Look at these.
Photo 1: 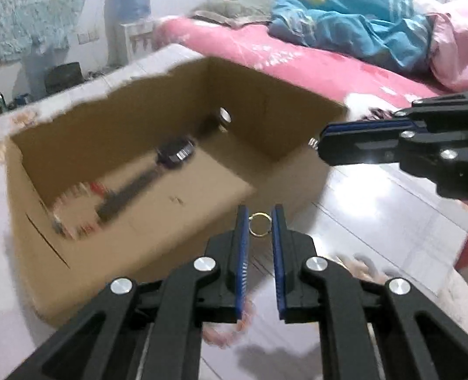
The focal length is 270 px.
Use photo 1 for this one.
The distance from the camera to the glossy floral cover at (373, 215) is 27.6 cm.
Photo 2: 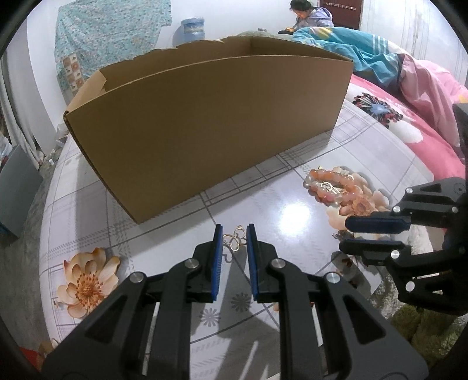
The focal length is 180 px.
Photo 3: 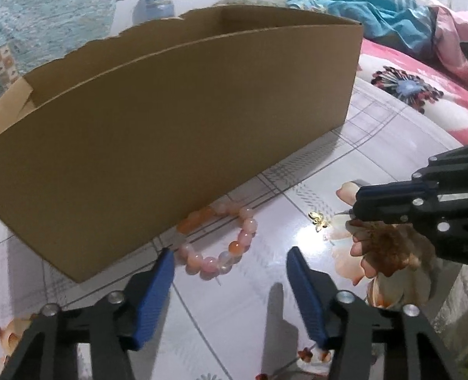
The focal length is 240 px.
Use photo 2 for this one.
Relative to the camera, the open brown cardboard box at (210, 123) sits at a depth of 11.7 cm.
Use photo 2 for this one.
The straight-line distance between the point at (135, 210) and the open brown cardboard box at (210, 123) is 8.9 cm.
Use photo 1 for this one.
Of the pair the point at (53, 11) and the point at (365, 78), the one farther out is the point at (53, 11).
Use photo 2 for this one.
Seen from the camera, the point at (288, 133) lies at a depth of 18.0 cm.
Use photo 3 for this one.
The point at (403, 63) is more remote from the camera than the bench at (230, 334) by 23.5 cm.
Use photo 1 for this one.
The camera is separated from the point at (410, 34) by 47.8 cm.
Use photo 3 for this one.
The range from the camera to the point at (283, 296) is 12.3 cm.
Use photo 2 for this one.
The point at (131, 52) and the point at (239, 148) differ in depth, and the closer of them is the point at (239, 148).
